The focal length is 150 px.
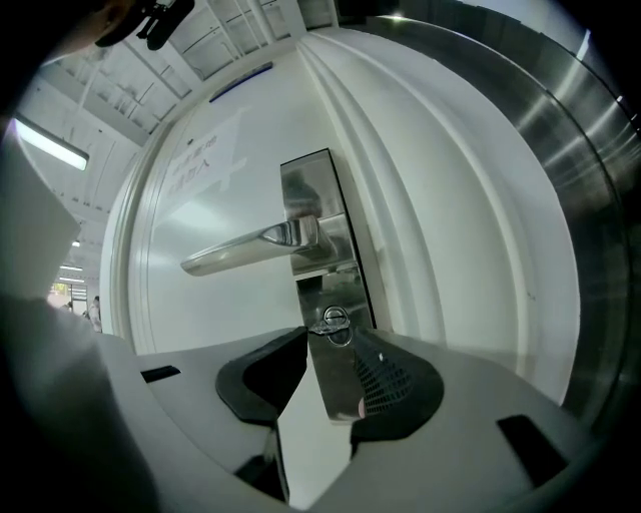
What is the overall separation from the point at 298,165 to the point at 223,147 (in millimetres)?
217

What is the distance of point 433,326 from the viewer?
0.086 m

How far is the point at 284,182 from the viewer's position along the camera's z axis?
173 millimetres

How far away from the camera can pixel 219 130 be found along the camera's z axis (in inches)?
10.61

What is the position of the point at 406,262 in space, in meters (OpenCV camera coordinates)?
(0.061, 0.006, 0.101)

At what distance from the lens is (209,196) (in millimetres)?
219

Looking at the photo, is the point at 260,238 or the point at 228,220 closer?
the point at 260,238

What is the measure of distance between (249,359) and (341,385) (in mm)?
104

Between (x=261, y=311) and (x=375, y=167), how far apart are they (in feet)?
0.605

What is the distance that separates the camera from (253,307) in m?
0.161

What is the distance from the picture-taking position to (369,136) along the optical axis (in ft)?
0.404

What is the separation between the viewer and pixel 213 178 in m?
0.227

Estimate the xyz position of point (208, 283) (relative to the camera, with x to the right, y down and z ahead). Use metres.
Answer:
(-0.163, 0.042, 0.186)

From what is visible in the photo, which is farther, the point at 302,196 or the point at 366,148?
the point at 302,196

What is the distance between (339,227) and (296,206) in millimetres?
55

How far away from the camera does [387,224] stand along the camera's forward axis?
0.360 feet

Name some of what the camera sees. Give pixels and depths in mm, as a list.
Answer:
- steel lock plate [310, 190]: 157 mm
- lever handle [241, 248]: 101 mm
- small key [332, 321]: 126 mm

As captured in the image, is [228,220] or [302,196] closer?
[302,196]
